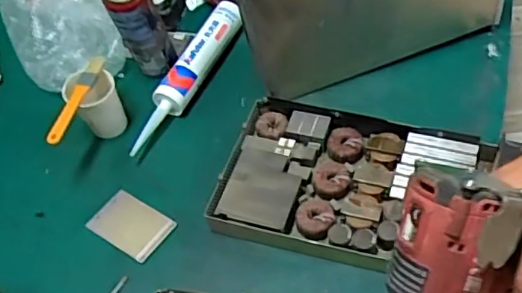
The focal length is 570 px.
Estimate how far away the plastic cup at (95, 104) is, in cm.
83.6
